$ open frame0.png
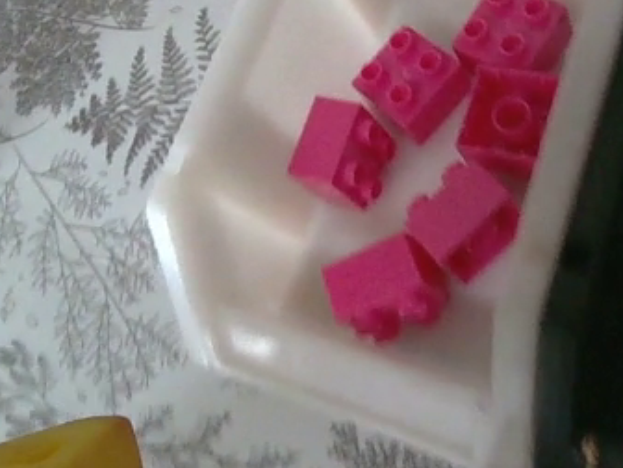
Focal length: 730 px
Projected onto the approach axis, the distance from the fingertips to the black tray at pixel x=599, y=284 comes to seven centimetres.
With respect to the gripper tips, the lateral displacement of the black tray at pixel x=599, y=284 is five centimetres right.
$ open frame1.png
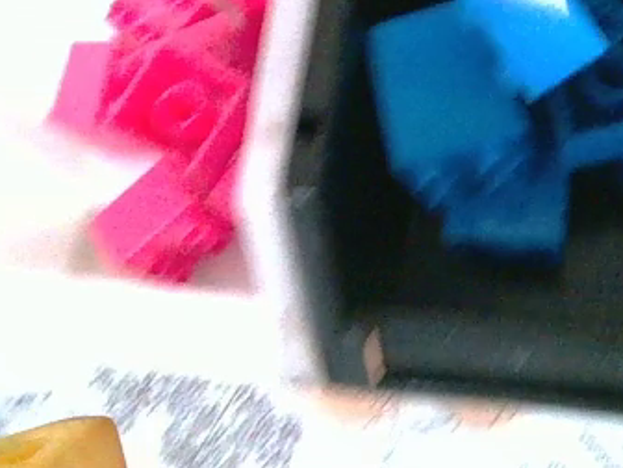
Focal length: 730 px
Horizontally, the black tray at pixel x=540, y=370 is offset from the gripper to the right.
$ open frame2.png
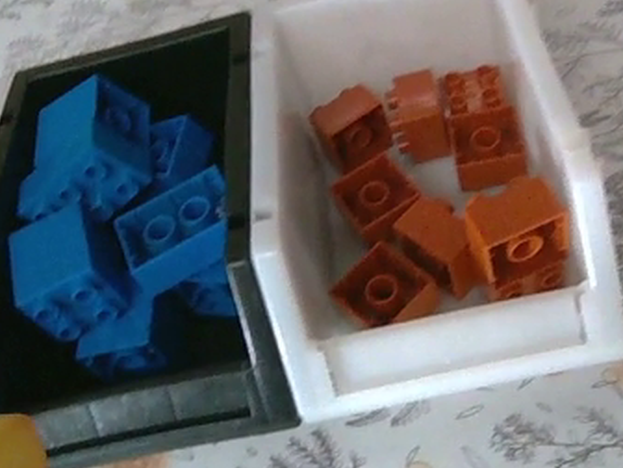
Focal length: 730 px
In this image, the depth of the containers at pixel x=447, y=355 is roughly twenty-five centimetres.
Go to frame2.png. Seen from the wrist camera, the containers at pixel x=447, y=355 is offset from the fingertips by two centimetres right.
